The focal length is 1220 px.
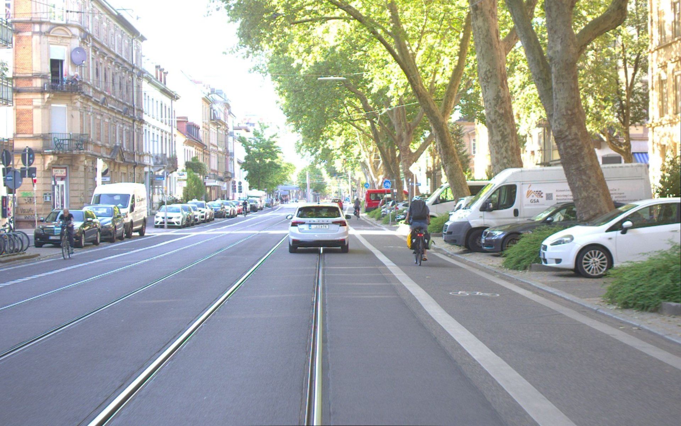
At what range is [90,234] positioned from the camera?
44592mm

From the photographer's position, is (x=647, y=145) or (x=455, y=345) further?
(x=647, y=145)

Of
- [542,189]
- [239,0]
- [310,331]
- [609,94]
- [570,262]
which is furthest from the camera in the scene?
[609,94]

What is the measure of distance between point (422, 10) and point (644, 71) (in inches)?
896

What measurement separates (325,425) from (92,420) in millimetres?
1662

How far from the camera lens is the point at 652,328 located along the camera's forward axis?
48.1 ft

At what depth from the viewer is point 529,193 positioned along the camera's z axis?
3485cm

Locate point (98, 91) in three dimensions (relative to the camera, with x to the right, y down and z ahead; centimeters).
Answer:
(-1525, -738, 7721)

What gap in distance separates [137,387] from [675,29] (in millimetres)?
54555

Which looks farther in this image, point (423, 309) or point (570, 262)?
point (570, 262)

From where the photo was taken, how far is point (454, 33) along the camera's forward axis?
52.2 metres

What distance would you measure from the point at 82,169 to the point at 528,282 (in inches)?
2175

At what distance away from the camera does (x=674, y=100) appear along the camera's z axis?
198 feet

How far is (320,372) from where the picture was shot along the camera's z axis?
10768 mm

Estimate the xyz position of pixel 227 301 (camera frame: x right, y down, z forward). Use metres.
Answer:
(-1.65, 1.38, 18.23)

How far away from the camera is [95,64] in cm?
7816

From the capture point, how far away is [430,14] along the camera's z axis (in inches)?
2365

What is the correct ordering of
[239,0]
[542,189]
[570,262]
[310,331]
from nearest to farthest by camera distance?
[310,331]
[570,262]
[542,189]
[239,0]

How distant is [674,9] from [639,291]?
1823 inches

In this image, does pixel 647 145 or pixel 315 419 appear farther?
pixel 647 145

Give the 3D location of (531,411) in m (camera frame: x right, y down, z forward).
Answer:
(1.41, 1.47, 8.88)

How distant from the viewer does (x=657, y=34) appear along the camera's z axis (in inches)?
2528

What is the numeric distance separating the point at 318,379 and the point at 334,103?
219ft
